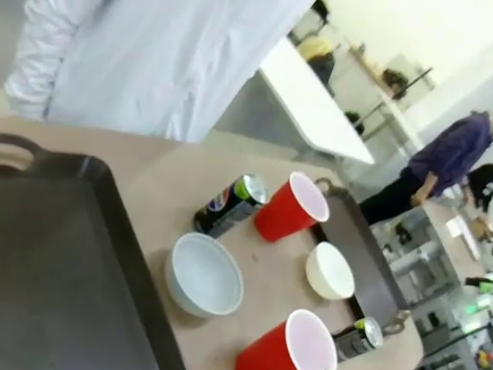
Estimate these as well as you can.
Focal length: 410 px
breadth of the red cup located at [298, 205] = 7.7 centimeters
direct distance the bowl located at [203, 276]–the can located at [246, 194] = 12.5 centimeters
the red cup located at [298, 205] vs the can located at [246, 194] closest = the can
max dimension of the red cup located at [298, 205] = 13.1 centimeters
